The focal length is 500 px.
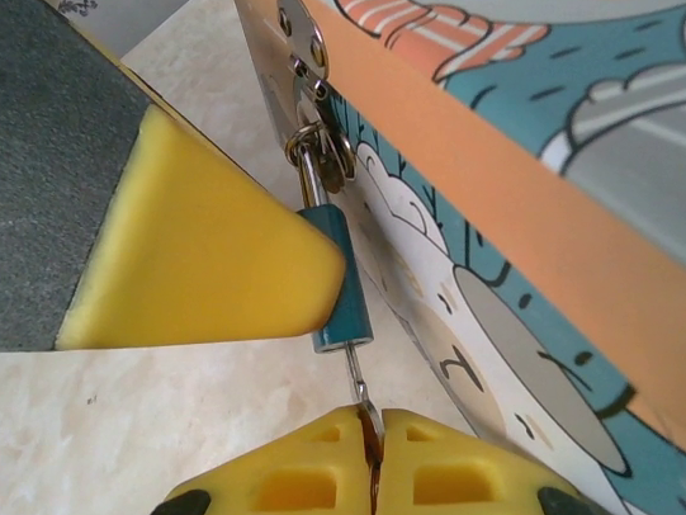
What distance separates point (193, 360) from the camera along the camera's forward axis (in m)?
0.21

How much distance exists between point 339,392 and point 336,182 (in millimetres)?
85

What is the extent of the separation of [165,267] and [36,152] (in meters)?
0.02

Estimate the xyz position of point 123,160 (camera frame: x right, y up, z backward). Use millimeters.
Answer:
(-29, 13, -68)

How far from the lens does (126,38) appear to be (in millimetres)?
560

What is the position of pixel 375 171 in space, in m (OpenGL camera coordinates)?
(0.006, 0.016, -0.091)

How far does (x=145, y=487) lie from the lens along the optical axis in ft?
0.61

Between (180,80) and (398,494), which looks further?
(180,80)

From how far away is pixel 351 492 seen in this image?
6.4 centimetres

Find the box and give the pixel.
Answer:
(529, 128)

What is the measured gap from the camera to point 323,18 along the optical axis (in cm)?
8.2

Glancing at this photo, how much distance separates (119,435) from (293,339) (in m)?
0.09

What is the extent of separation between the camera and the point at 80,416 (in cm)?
22.6

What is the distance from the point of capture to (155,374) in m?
0.22

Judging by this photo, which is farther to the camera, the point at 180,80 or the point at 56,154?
the point at 180,80

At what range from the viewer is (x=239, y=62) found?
0.35 metres

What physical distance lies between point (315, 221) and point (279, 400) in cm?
9.7
